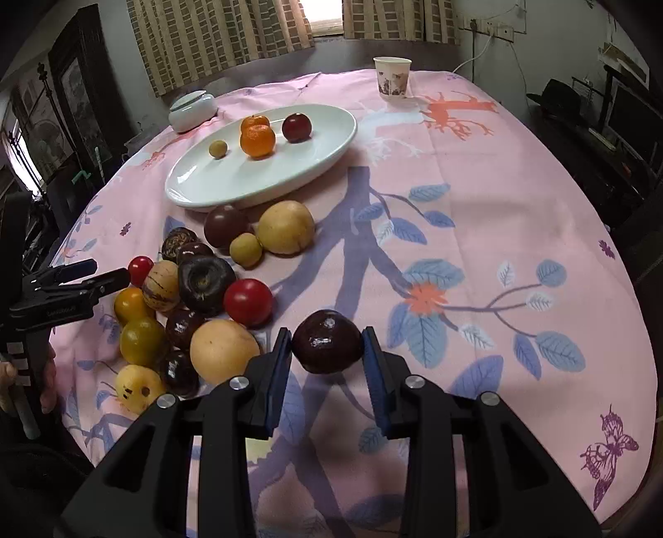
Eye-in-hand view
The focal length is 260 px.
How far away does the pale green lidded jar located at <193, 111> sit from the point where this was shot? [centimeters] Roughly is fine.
48 cm.
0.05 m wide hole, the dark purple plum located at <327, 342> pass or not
Yes.
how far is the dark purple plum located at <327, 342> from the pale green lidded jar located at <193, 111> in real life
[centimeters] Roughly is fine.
66 cm.
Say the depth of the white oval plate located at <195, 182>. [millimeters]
296 mm.
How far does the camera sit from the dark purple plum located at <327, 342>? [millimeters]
110 mm.
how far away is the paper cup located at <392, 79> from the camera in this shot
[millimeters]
361 mm.
